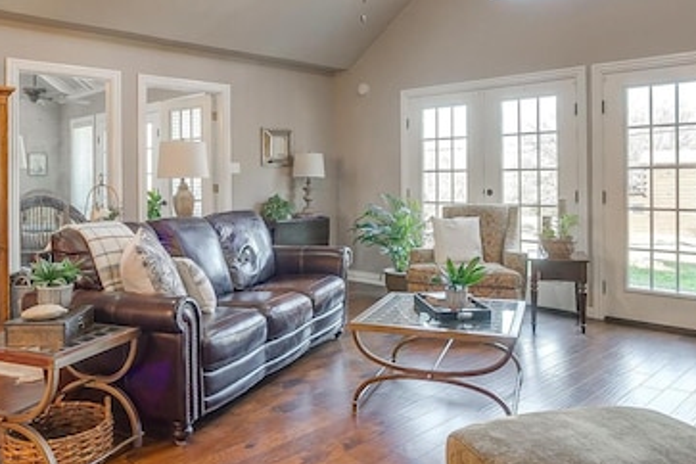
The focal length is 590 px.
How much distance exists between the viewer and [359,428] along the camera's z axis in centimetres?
290

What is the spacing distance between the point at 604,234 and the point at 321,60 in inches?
134

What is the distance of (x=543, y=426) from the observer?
179 cm

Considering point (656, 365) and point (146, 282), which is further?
point (656, 365)

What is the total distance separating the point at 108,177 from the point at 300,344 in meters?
2.46

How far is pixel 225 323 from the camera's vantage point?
10.0 feet

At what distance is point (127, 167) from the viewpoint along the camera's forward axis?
506cm

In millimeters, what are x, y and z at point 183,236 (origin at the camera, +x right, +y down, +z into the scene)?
(-1038, 21, 3717)

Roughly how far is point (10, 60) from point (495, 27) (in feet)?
13.6

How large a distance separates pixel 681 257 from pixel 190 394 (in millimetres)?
3787

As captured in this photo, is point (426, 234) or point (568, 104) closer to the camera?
point (568, 104)

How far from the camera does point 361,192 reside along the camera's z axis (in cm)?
671

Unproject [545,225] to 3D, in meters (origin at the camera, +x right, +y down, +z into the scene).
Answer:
(1.63, -0.07, 4.91)

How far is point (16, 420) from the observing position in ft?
7.86

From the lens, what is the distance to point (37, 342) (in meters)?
2.38

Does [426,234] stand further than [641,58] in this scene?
Yes

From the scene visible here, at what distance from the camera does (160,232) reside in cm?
365

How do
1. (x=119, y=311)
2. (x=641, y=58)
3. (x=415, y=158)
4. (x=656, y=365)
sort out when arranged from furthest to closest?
(x=415, y=158) → (x=641, y=58) → (x=656, y=365) → (x=119, y=311)

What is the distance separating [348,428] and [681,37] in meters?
3.82

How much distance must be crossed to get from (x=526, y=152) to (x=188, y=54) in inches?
130

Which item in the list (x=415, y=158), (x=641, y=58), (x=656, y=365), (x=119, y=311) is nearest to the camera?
(x=119, y=311)

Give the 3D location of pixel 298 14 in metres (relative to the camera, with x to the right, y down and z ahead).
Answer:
(-0.48, -2.11, 5.53)

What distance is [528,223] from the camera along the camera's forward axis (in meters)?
5.37
